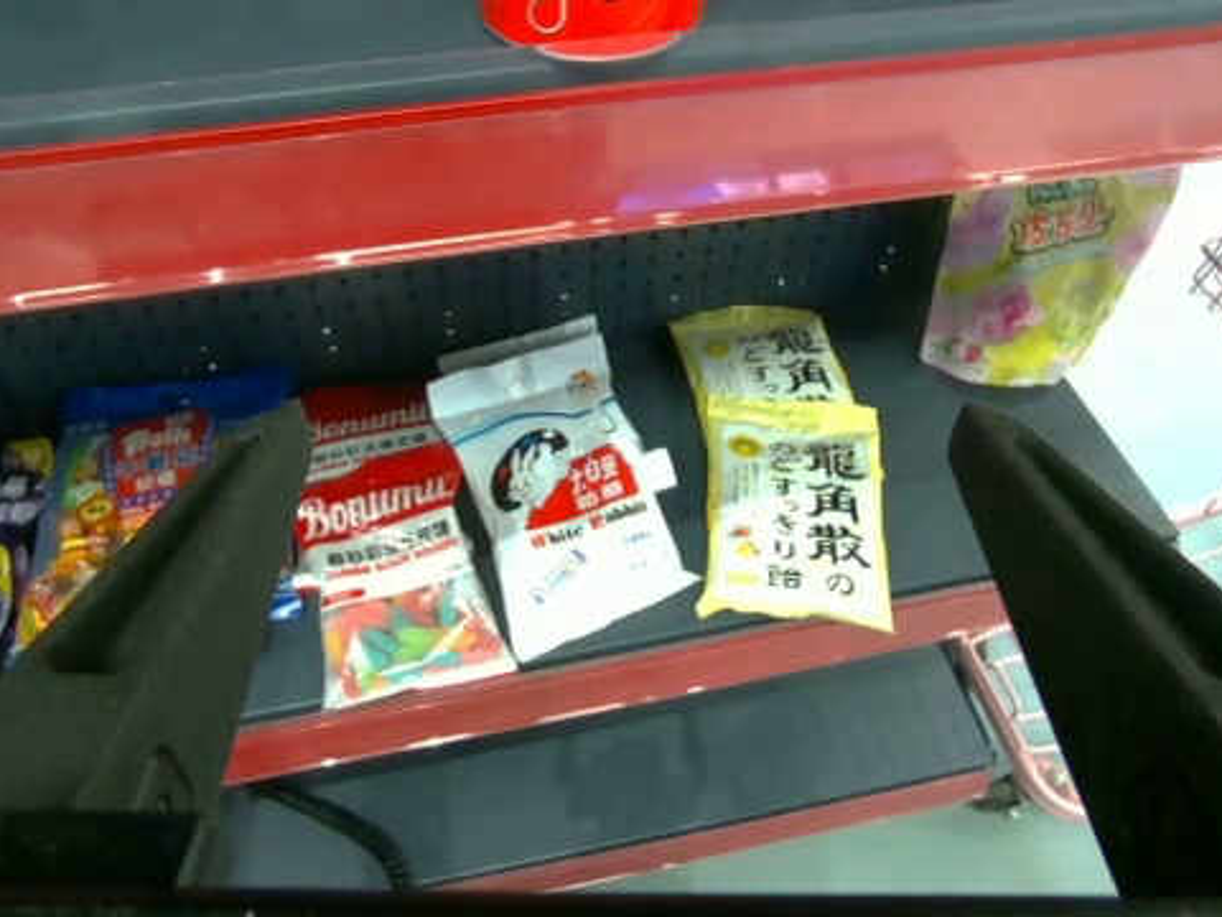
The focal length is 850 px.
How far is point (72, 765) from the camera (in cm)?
6.8
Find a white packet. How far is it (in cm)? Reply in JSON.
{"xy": [528, 411], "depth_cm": 62.5}
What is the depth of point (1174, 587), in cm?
9.0
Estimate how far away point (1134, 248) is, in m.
0.651
